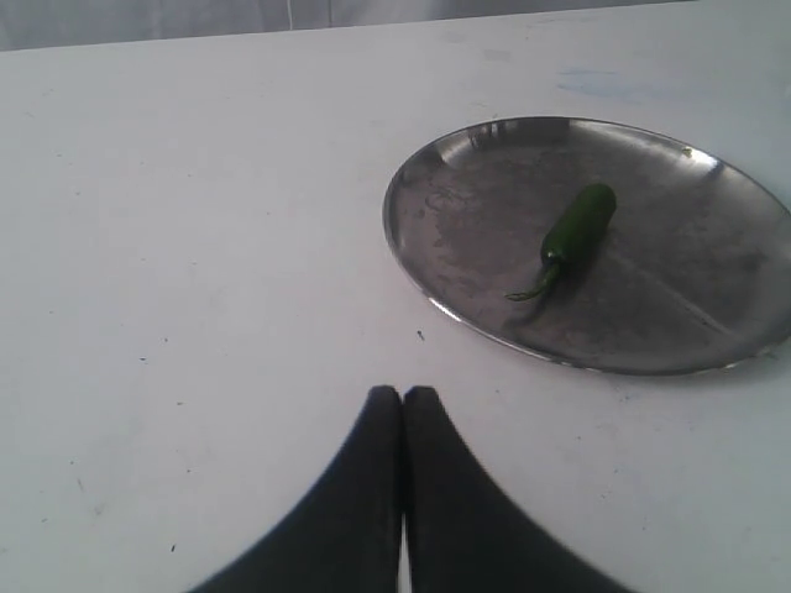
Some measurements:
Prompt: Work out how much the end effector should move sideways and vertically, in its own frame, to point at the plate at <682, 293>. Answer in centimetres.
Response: The alignment correction needed for the plate at <682, 293> in the end effector's frame is 15.7 centimetres right and 5.8 centimetres down.

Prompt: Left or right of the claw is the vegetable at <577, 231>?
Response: Looks like right.

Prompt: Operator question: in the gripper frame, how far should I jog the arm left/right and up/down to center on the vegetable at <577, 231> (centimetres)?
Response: The gripper should go 10.5 centimetres right and 3.1 centimetres down.

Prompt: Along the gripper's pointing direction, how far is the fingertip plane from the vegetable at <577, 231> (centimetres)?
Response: That'd be 23.6 centimetres.

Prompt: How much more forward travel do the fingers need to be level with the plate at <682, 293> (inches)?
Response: 8.2 inches more.

